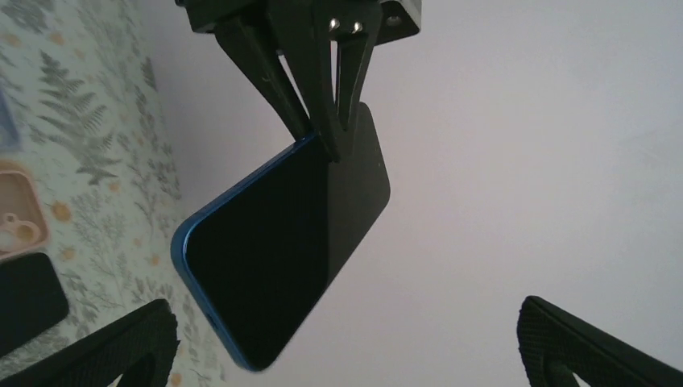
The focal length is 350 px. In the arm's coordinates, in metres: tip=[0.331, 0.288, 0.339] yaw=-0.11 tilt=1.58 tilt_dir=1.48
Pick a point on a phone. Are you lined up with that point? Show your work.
Phone: pixel (264, 246)
Going straight down, the gripper lands: left of the picture
Error right in the picture ~ -0.004 m
Error up in the picture ~ 0.045 m
Picture right, in the arm's axes = (cos(yaw), sin(yaw)) = (cos(-0.11), sin(-0.11)) = (0.994, -0.110)
Picture up, in the arm's axes = (-sin(yaw), cos(yaw)) = (0.110, 0.994)
Move = error right * picture right + error up * picture up = -0.004 * (0.994, -0.110) + 0.045 * (0.110, 0.994) = (0.001, 0.045) m
Target = tip + move = (0.331, 0.288) + (0.001, 0.045) = (0.332, 0.333) m
Distance to move = sqrt(0.001**2 + 0.045**2) = 0.045 m
Lined up (within 0.02 m)? 0.045 >= 0.02, so no
